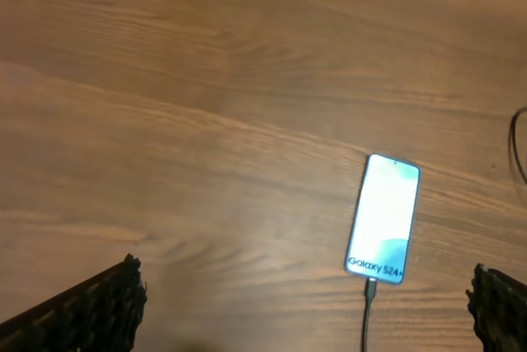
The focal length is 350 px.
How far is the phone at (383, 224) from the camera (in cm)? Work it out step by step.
Physical span ≈ 15.5 cm
Opposite edges: (373, 277), (397, 160)
Span in pixels = √((397 - 373)² + (277 - 160)²) = 119 px
Depth = focal length · physical span / span in pixels = 350 · 15.5 / 119 = 45.6 cm
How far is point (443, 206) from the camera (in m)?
0.48
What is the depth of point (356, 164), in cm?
47.1
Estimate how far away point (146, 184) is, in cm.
41.5
